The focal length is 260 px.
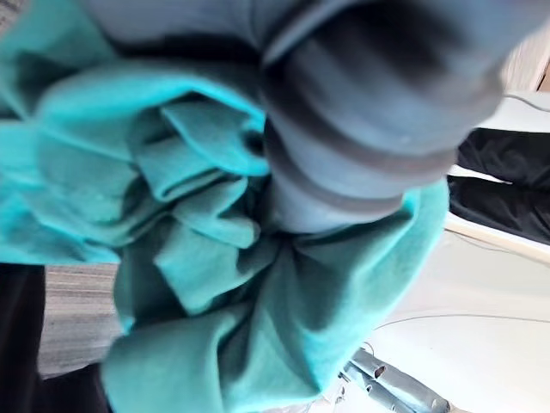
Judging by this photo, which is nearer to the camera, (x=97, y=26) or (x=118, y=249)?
(x=97, y=26)

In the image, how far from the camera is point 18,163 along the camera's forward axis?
8.2 centimetres

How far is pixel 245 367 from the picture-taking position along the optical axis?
0.267 ft

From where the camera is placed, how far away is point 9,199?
0.090 meters

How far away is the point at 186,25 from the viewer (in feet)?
0.201

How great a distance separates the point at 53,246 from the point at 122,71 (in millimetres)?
74

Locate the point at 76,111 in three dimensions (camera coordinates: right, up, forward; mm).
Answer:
(-58, 29, 73)

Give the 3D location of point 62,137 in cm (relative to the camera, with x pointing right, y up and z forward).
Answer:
(-6.5, 2.3, 7.7)

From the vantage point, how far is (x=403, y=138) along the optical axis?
0.061 m

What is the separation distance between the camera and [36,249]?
9.9 centimetres

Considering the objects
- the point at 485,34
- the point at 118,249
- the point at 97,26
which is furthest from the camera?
the point at 118,249

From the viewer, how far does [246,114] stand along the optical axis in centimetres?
7.3

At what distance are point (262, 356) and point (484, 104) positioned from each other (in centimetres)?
8.9

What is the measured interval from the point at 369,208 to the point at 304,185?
1.9 centimetres

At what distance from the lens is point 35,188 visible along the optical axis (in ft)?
0.276

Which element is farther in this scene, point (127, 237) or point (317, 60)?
point (127, 237)

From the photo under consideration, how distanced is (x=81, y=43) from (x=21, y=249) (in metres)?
0.081

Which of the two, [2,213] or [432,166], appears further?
[2,213]

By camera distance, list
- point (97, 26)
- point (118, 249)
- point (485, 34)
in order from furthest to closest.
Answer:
1. point (118, 249)
2. point (97, 26)
3. point (485, 34)

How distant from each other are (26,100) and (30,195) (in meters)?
0.030

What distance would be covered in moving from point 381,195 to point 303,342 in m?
0.050

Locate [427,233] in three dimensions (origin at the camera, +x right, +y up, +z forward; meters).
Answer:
(0.047, -0.006, 0.084)

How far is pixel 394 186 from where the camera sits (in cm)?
6.8
